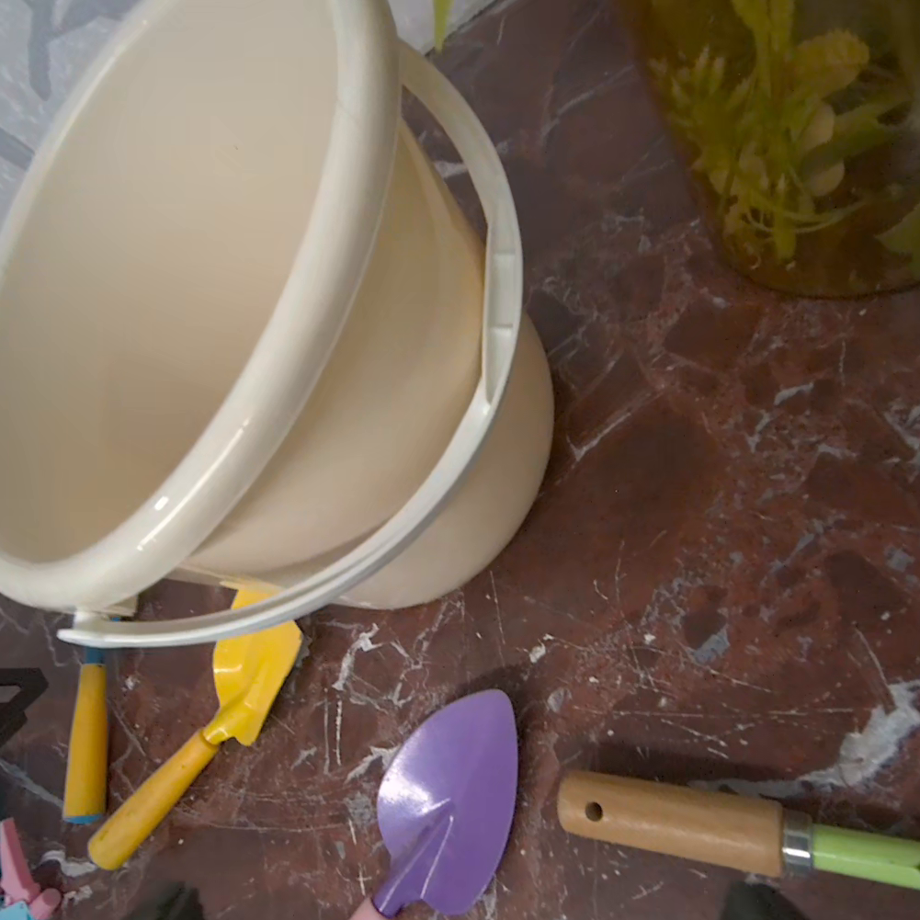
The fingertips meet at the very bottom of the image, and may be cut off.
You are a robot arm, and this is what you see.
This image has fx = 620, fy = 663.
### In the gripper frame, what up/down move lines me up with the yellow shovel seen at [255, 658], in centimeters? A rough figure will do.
14 centimeters down.

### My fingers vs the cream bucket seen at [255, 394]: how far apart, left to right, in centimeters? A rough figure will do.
5 centimeters left.

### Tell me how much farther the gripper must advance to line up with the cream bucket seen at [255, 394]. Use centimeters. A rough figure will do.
8 centimeters.

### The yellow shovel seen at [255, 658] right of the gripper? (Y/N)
N.

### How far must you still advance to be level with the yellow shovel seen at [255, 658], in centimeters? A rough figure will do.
25 centimeters.

